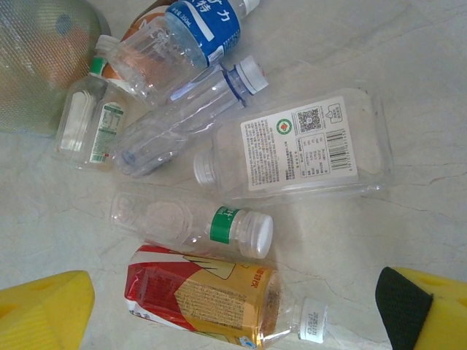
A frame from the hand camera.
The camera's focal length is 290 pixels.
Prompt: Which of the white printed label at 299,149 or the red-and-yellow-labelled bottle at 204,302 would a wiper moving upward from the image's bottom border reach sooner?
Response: the red-and-yellow-labelled bottle

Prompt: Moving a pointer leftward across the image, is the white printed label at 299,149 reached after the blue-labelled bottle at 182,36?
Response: no

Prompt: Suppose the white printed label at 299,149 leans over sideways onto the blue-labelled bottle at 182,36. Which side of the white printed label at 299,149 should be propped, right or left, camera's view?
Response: left

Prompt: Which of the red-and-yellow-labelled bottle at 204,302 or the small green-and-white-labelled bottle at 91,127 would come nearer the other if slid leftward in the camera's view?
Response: the red-and-yellow-labelled bottle

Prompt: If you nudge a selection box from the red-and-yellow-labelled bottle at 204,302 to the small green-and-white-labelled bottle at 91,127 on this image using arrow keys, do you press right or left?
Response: left

